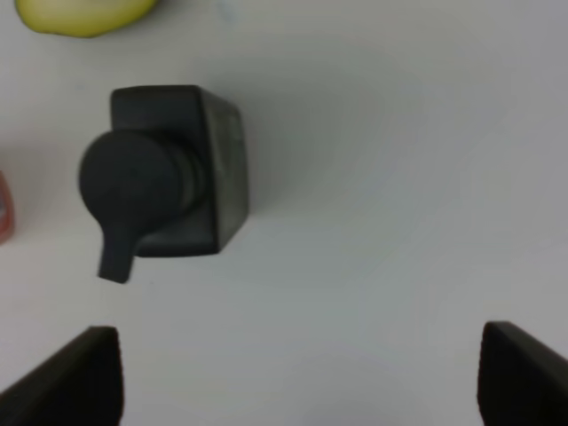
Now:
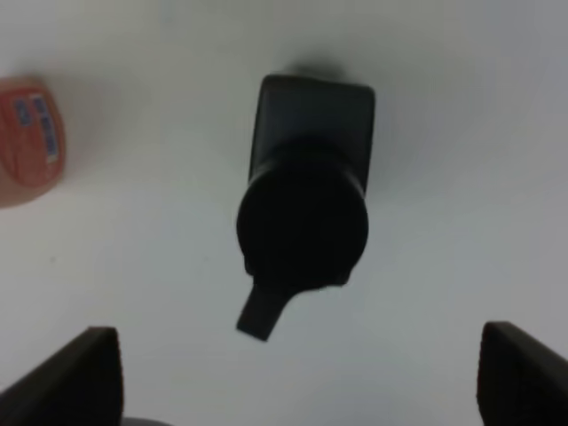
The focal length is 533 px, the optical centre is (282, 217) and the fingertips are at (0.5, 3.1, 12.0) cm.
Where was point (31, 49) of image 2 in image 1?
out of view
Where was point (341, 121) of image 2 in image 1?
[174, 114]
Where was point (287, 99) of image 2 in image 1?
[132, 105]
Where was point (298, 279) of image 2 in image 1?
[131, 218]
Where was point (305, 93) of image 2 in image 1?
[144, 98]
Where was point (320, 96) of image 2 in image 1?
[155, 97]
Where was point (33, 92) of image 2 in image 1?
out of view
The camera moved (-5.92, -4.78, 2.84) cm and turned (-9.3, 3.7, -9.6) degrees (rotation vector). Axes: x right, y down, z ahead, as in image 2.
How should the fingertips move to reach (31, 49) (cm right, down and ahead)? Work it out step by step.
Match in image 1: out of view, so can't triangulate
Estimated depth ≈ 24.7 cm
Right of the camera ≈ -11.5 cm
Down from the camera ≈ -7.7 cm
From the fingertips = (right, down, depth) - fingertips = (-11.5, -7.7, 24.7) - (0.5, 3.1, 12.0) = (-12.0, -10.8, 12.7) cm
Between the fingers? no
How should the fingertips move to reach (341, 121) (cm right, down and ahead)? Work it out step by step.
Match in image 1: (174, 114)
Lens distortion: small
Without the rotation = (174, 114) rotated by (9.3, -3.7, 9.6) degrees = (159, -2)
Disparity in x = 159 - 341 = -182 px
Pixels from centre = 159 - 282 = -123 px
Depth = (focal length · move right - pixels from centre · move ahead) / disparity = (533 · (-5.92) - (-123) · 2.84) / (-182) = (-3155.36 - (-349.32)) / (-182) = -2806.04 / (-182) = 15.4 cm
Right of the camera = (x - centre x) · depth / focal length = (341 - 282) · 15.4 / 533 = 1.7 cm
Down from the camera = (y - centre y) · depth / focal length = (121 - 217) · 15.4 / 533 = -2.8 cm
From the fingertips = (right, down, depth) - fingertips = (1.7, -2.8, 15.4) - (0.5, 3.1, 12.0) = (1.2, -5.9, 3.4) cm
Between the fingers? no
